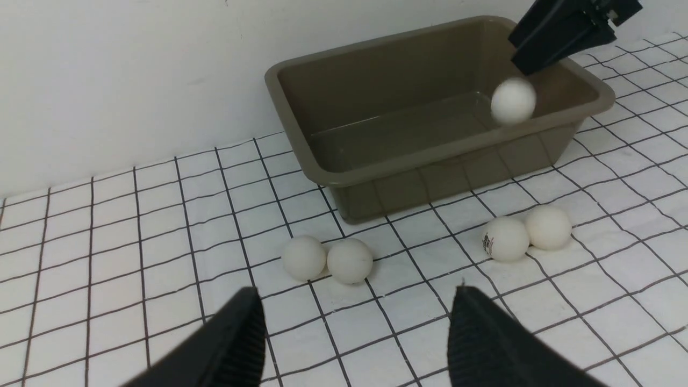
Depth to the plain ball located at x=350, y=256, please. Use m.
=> 0.418
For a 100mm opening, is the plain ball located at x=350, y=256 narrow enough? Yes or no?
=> Yes
